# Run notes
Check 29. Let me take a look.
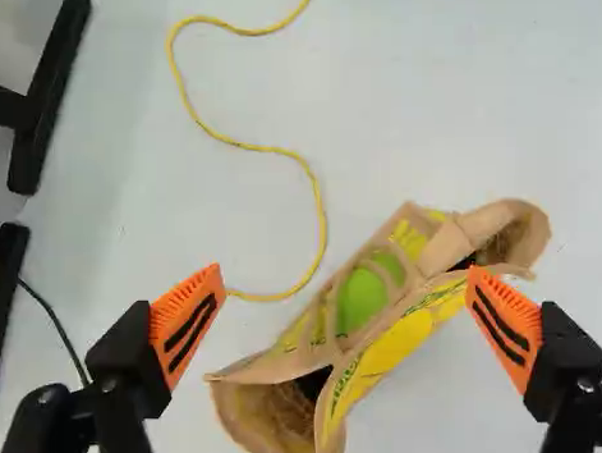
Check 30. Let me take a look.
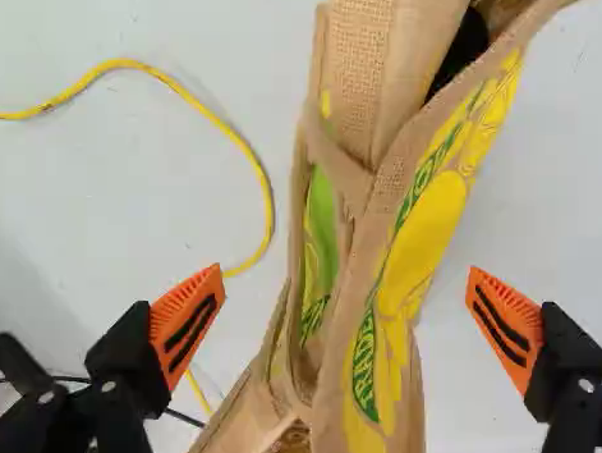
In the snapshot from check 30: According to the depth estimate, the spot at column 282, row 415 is 8 inches from the camera.
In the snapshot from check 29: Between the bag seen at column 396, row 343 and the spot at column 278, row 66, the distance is 27 inches.
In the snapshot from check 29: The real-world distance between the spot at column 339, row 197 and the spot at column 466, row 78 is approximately 15 inches.
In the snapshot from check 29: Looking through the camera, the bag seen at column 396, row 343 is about 20 inches away.
